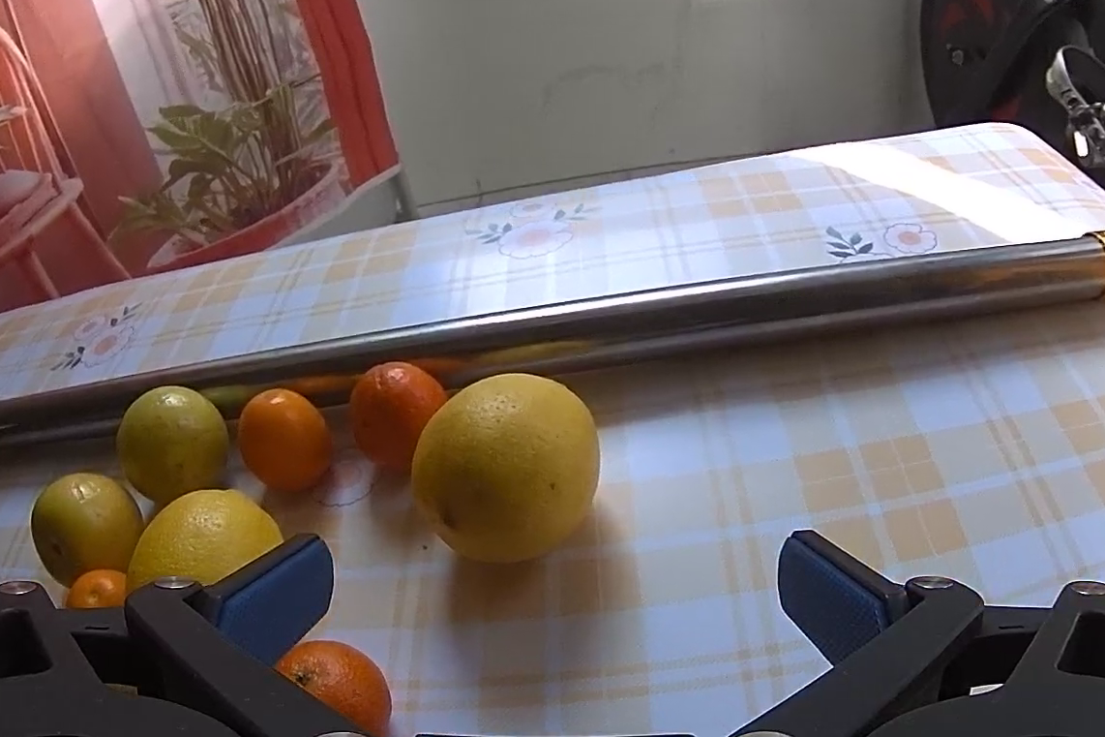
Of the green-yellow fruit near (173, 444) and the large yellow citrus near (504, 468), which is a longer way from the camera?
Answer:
green-yellow fruit
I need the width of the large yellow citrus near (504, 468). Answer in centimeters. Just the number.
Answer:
5.8
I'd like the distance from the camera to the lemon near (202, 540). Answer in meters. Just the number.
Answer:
0.194
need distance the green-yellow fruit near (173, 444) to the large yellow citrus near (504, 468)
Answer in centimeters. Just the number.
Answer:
14.4
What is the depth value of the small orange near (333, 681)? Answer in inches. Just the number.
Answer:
7.0
